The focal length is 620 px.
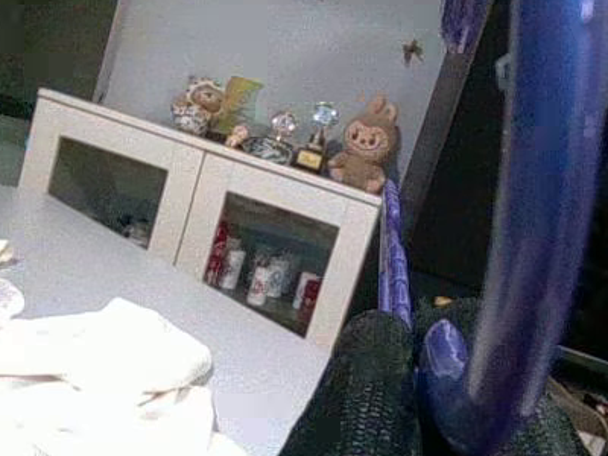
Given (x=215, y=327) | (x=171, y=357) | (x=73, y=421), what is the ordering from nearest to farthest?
(x=73, y=421) < (x=171, y=357) < (x=215, y=327)

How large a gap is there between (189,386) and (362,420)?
45.2cm

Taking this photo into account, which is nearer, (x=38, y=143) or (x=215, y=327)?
(x=215, y=327)

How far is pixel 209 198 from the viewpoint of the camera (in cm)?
129.6

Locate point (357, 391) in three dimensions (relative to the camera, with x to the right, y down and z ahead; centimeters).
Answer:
(0.6, 1.8, 6.6)

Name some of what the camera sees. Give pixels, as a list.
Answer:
- curved purple plastic hanger (532, 181)

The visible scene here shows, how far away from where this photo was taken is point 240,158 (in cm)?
127.8

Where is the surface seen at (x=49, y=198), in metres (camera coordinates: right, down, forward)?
(-0.457, -0.052, 1.157)

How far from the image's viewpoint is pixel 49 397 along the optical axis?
382 millimetres

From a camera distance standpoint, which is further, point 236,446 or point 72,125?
point 72,125

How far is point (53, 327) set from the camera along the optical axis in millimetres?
459

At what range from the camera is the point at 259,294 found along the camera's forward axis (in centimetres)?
134.3

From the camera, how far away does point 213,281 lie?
4.482 feet

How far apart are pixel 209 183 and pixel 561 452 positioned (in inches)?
49.60

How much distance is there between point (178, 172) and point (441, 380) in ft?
4.19

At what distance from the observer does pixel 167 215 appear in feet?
4.32

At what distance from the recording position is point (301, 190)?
125.7 cm

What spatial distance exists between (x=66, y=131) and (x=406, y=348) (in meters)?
1.38
